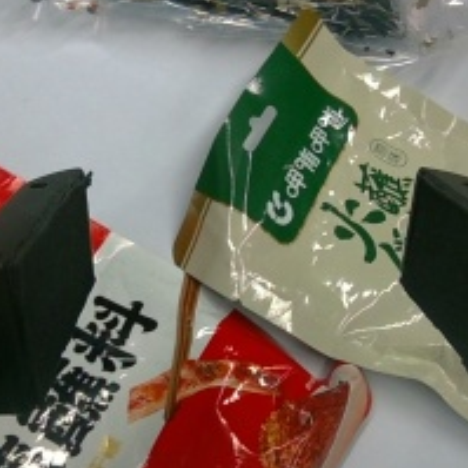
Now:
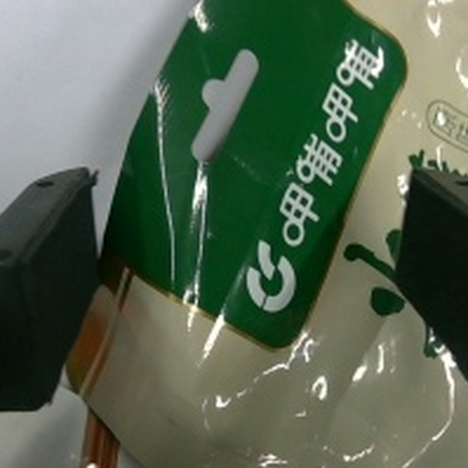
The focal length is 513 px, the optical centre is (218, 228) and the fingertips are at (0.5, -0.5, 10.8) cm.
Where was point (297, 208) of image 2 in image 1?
[294, 180]
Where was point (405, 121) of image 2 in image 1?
[357, 147]
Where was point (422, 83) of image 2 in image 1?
[367, 129]
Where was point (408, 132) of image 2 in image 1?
[359, 153]
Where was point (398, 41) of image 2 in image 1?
[353, 108]
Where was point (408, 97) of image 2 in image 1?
[359, 136]
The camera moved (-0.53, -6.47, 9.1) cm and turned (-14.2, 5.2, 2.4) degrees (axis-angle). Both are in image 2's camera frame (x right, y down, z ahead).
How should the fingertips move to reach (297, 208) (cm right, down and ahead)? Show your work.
In image 1: (294, 180)
Lens distortion: small
Corrected for the turn = (294, 180) rotated by (14.2, -5.2, -2.4) degrees = (245, 45)
Shift in y = 45 - 208 = -163 px
Pixels from centre = 45 - 228 = -183 px
Depth = (focal length · move down - pixels from centre · move ahead) / shift = (513 · (-6.47) - (-183) · 9.1) / (-163) = (-3319.11 - (-1665.3)) / (-163) = -1653.81 / (-163) = 10.1 cm
Right of the camera = (x - centre x) · depth / focal length = (297 - 218) · 10.1 / 513 = 1.6 cm
Down from the camera = (y - centre y) · depth / focal length = (208 - 228) · 10.1 / 513 = -0.4 cm
From the fingertips = (right, down, depth) - fingertips = (1.6, -0.4, 10.1) - (0.5, -0.5, 10.8) = (1.1, 0.1, -0.7) cm
Is that point where the fingertips would close? yes
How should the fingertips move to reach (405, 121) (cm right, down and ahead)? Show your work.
In image 1: (357, 147)
Lens distortion: small
Corrected for the turn = (357, 147) rotated by (14.2, -5.2, -2.4) degrees = (310, 6)
Shift in y = 6 - 121 = -115 px
Pixels from centre = 6 - 228 = -222 px
Depth = (focal length · move down - pixels from centre · move ahead) / shift = (513 · (-6.47) - (-222) · 9.1) / (-115) = (-3319.11 - (-2020.2)) / (-115) = -1298.91 / (-115) = 11.3 cm
Right of the camera = (x - centre x) · depth / focal length = (405 - 218) · 11.3 / 513 = 4.1 cm
Down from the camera = (y - centre y) · depth / focal length = (121 - 228) · 11.3 / 513 = -2.4 cm
From the fingertips = (right, down, depth) - fingertips = (4.1, -2.4, 11.3) - (0.5, -0.5, 10.8) = (3.6, -1.9, 0.5) cm
Is that point where the fingertips would close? maybe
